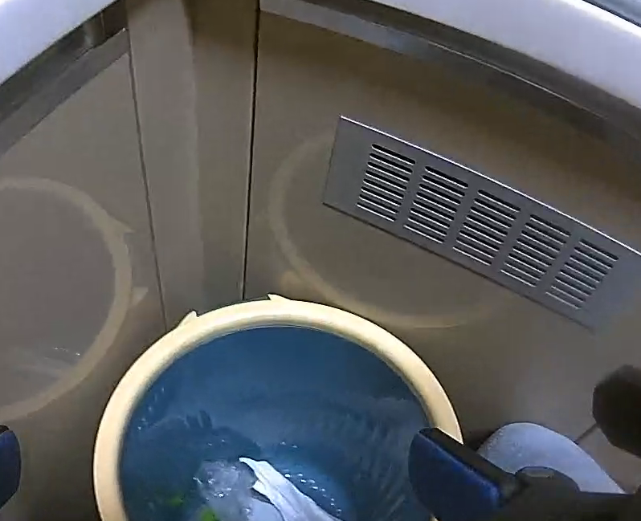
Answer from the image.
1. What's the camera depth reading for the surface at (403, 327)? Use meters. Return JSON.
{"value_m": 0.518}
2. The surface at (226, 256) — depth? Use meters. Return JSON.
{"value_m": 0.550}
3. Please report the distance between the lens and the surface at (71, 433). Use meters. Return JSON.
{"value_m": 0.440}
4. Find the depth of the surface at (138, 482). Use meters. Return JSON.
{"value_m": 0.478}
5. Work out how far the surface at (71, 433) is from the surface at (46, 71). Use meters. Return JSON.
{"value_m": 0.306}
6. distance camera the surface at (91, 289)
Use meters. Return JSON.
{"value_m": 0.389}
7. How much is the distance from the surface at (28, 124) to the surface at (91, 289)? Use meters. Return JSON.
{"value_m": 0.155}
